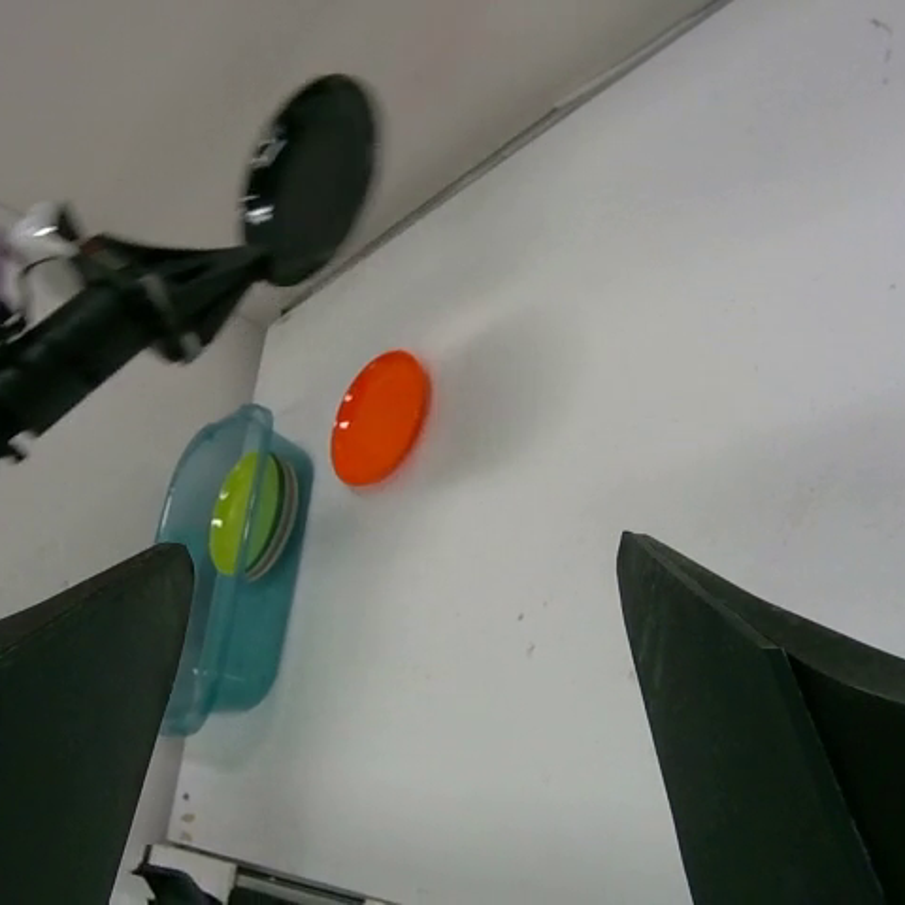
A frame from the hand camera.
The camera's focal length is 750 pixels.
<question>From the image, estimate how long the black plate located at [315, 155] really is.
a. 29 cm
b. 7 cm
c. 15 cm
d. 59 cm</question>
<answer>c</answer>
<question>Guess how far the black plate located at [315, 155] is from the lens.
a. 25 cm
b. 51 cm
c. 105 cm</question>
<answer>b</answer>
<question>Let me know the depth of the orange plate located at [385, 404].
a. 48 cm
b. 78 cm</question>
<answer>b</answer>
